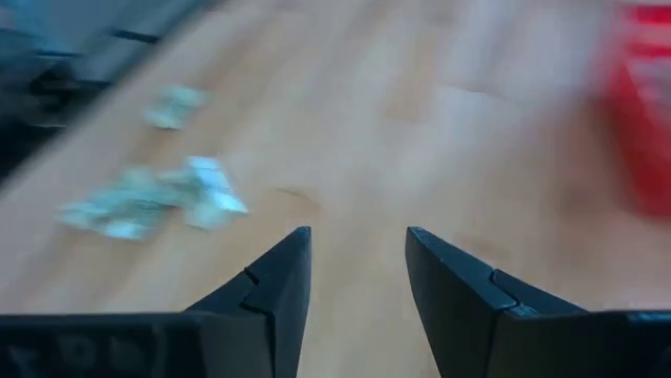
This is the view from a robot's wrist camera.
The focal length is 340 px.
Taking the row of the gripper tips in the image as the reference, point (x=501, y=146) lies above it.
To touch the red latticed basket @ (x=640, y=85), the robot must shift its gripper 17 cm right, 4 cm up and 11 cm forward.
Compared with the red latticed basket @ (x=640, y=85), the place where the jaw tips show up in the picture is lower.
